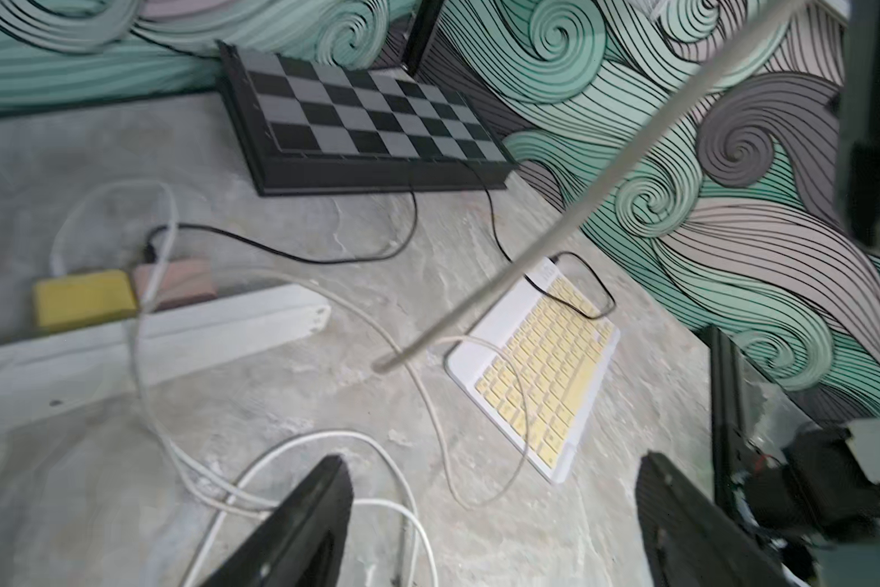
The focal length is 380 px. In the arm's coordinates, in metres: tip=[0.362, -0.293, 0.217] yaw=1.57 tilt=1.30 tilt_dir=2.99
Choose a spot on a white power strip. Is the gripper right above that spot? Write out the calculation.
White power strip: at (212, 334)
Where the gripper would land: (323, 585)
Error right in the image ≈ -0.111 m
Error up in the image ≈ 0.110 m
Image right, in the arm's axes = (cos(yaw), sin(yaw)) = (cos(1.57), sin(1.57)) = (0.001, 1.000)
Image up, in the arm's axes = (-sin(yaw), cos(yaw)) = (-1.000, 0.001)
Move = error right · image right + error up · image up = -0.111 · (0.001, 1.000) + 0.110 · (-1.000, 0.001) = (-0.110, -0.111) m
New position = tip + move = (0.362, -0.293) + (-0.110, -0.111) = (0.252, -0.404) m
Length of the move = √((-0.110)² + (-0.111)²) = 0.156 m
Lined up (within 0.02 m)? 0.156 ≥ 0.02, so no
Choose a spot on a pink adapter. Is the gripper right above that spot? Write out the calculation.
Pink adapter: at (182, 277)
Where the gripper would land: (323, 585)
Error right in the image ≈ -0.146 m
Error up in the image ≈ 0.147 m
Image right, in the arm's axes = (cos(yaw), sin(yaw)) = (cos(1.57), sin(1.57)) = (0.001, 1.000)
Image up, in the arm's axes = (-sin(yaw), cos(yaw)) = (-1.000, 0.001)
Move = error right · image right + error up · image up = -0.146 · (0.001, 1.000) + 0.147 · (-1.000, 0.001) = (-0.147, -0.146) m
New position = tip + move = (0.362, -0.293) + (-0.147, -0.146) = (0.215, -0.439) m
Length of the move = √((-0.147)² + (-0.146)²) = 0.207 m
Lined up (within 0.02 m)? 0.207 ≥ 0.02, so no
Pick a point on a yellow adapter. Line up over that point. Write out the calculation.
Yellow adapter: at (84, 298)
Where the gripper would land: (323, 585)
Error right in the image ≈ -0.181 m
Error up in the image ≈ 0.114 m
Image right, in the arm's axes = (cos(yaw), sin(yaw)) = (cos(1.57), sin(1.57)) = (0.001, 1.000)
Image up, in the arm's axes = (-sin(yaw), cos(yaw)) = (-1.000, 0.001)
Move = error right · image right + error up · image up = -0.181 · (0.001, 1.000) + 0.114 · (-1.000, 0.001) = (-0.114, -0.181) m
New position = tip + move = (0.362, -0.293) + (-0.114, -0.181) = (0.248, -0.474) m
Length of the move = √((-0.114)² + (-0.181)²) = 0.214 m
Lined up to begin with (within 0.02 m)? 0.214 ≥ 0.02, so no
